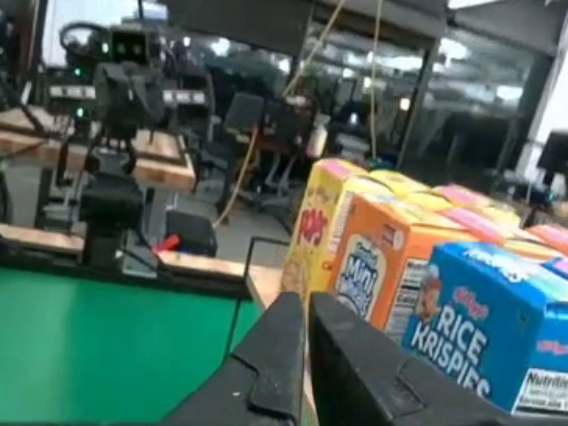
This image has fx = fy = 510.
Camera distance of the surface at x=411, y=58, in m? Approximately 4.096 m.
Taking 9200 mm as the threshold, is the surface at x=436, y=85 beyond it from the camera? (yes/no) No.
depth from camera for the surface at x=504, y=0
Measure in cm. Approximately 417.8 cm.
